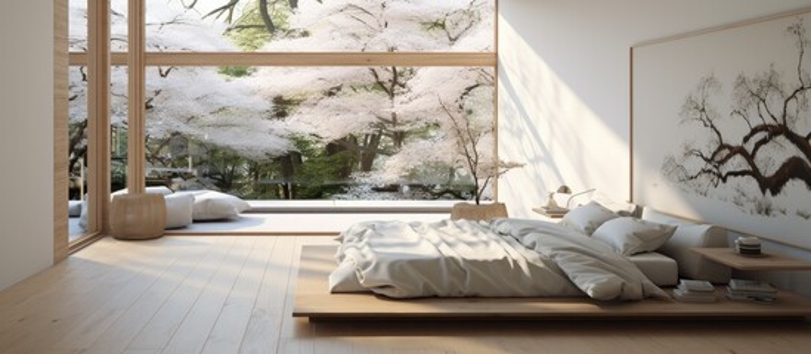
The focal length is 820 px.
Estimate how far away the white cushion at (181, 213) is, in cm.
766.4
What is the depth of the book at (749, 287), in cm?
423.4
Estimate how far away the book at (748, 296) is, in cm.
419.1
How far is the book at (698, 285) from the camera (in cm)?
421.9
